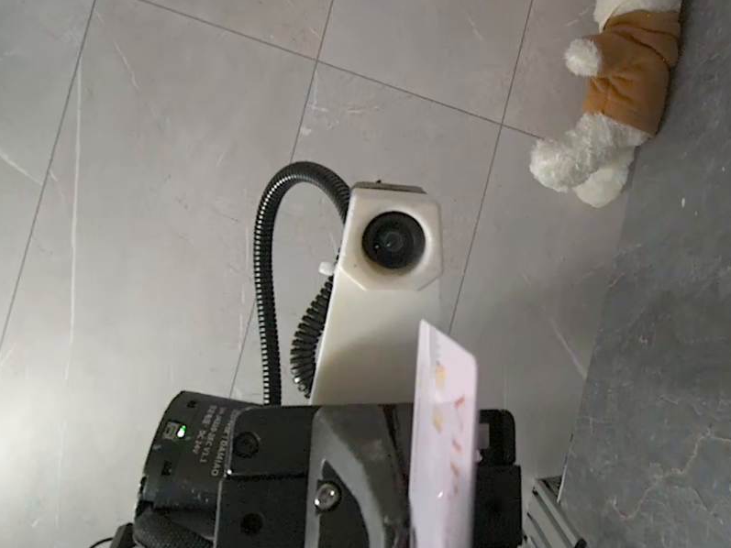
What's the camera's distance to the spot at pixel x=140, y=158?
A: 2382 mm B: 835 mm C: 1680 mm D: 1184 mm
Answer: B: 835 mm
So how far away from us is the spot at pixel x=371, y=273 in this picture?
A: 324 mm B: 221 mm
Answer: B: 221 mm
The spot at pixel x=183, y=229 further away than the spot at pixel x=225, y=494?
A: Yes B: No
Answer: A: Yes
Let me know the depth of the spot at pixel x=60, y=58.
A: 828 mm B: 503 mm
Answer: A: 828 mm
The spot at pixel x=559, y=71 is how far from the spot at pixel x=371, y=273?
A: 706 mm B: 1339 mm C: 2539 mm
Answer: A: 706 mm
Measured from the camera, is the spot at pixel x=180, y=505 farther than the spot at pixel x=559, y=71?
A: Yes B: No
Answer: B: No
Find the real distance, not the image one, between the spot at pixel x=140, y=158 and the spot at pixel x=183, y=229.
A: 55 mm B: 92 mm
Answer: B: 92 mm
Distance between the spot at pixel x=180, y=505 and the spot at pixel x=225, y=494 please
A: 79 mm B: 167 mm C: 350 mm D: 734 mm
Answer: A: 79 mm
